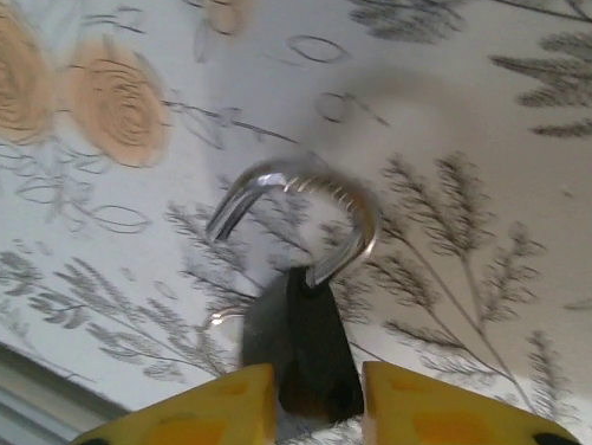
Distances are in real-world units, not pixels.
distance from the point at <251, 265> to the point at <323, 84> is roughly 4.9 cm
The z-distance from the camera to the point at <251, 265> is 11.5 cm.
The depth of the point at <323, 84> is 8.8 cm.
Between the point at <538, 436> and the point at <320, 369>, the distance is 4.1 cm.
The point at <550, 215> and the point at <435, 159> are 2.3 cm apart.
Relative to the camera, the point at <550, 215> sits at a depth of 8.0 cm.
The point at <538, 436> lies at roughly 6.2 cm from the camera.
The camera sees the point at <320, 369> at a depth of 9.2 cm.
